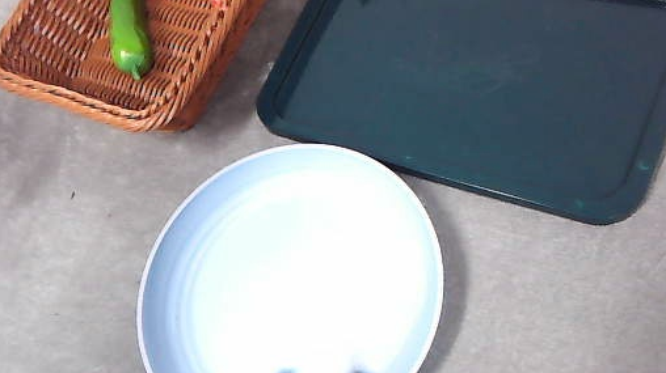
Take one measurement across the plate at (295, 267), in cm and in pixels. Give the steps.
Real size: about 19.6 cm
Edges: (145, 272), (437, 319)
Apparent size = sqrt((437 - 145)^2 + (319 - 272)^2) = 296 px
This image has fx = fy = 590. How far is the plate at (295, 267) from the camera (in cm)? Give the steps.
Distance = focal length * real size / apparent size = 590 * 19.6 / 296 = 39.1 cm
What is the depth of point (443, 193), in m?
0.379
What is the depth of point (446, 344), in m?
0.347
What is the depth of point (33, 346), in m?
0.439
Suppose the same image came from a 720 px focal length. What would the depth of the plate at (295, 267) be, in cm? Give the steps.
Distance = focal length * real size / apparent size = 720 * 19.6 / 296 = 47.7 cm
